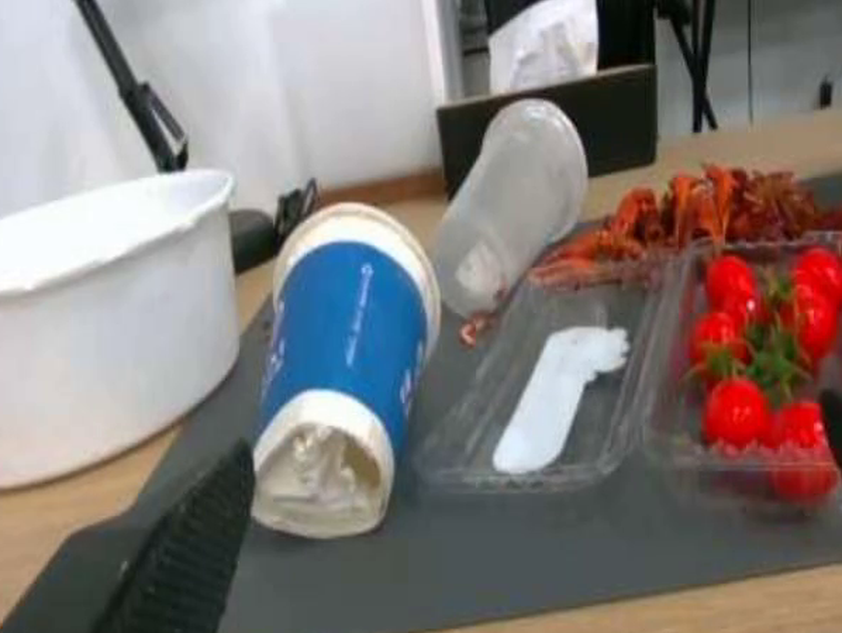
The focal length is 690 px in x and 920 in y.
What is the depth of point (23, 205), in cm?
85.5
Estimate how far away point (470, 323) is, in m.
0.464
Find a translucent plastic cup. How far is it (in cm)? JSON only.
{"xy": [511, 199], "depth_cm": 49.7}
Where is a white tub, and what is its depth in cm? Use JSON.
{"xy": [41, 312], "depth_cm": 35.2}
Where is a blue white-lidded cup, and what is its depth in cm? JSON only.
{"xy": [344, 361], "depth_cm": 29.8}
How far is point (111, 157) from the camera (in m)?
0.839
